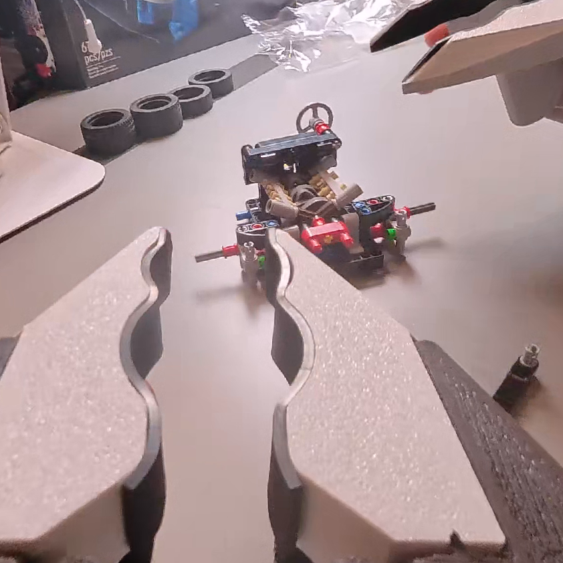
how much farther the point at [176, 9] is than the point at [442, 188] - 9.2 inches
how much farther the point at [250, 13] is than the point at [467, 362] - 16.3 inches
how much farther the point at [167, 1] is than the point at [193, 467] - 14.7 inches
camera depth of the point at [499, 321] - 10.2 inches
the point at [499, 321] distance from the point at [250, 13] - 21.3 inches
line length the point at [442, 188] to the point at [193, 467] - 9.4 inches
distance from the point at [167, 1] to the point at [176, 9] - 0.5 inches
